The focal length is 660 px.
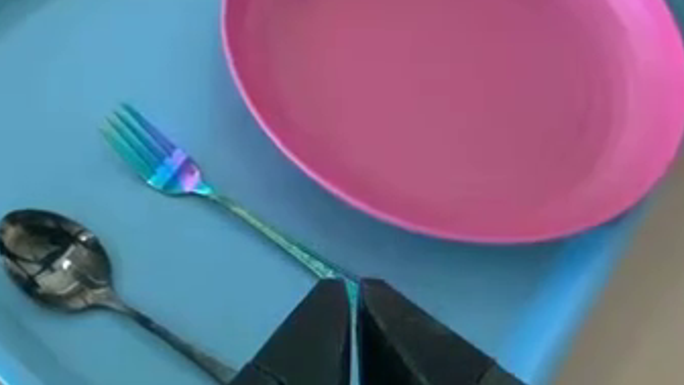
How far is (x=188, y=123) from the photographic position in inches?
13.23

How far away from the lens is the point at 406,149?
1.129ft

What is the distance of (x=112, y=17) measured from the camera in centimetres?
35.7

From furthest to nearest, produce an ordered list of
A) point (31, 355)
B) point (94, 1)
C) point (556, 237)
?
point (94, 1)
point (556, 237)
point (31, 355)

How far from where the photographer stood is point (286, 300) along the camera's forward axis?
30.4cm

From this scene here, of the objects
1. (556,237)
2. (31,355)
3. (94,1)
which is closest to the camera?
(31,355)

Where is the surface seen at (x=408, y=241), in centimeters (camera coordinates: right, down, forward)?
(3.2, 2.4, 32.8)

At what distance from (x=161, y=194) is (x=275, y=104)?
72 mm

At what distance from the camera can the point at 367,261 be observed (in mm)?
320

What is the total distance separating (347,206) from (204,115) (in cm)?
8.8

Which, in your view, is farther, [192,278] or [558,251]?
[558,251]

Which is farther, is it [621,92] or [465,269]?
[621,92]

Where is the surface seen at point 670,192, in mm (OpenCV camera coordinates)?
(179, 0, 373)

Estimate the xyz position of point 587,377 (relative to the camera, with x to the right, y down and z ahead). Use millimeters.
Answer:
(114, 87, 318)

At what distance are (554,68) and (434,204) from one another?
0.119 metres

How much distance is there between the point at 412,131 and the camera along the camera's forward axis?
1.149 feet

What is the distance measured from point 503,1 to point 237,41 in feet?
0.533

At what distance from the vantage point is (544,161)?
35.6cm

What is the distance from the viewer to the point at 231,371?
28.4cm

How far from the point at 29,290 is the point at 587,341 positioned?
26.2 cm

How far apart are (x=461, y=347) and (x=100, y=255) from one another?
24.8 centimetres

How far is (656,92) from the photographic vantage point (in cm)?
38.2

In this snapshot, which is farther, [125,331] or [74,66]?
[74,66]
